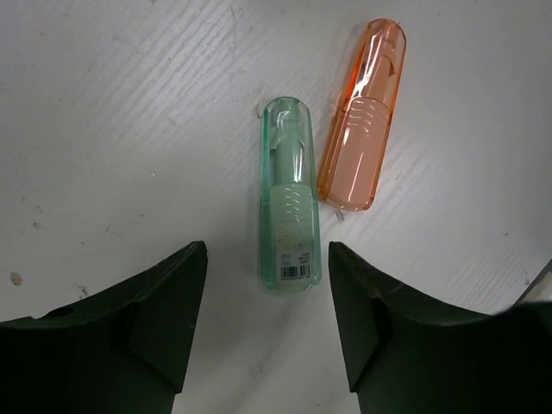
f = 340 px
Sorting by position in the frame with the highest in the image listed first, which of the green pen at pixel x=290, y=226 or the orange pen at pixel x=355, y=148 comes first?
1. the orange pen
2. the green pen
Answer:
1
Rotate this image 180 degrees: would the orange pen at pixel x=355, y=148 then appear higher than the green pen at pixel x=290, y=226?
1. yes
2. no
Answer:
2
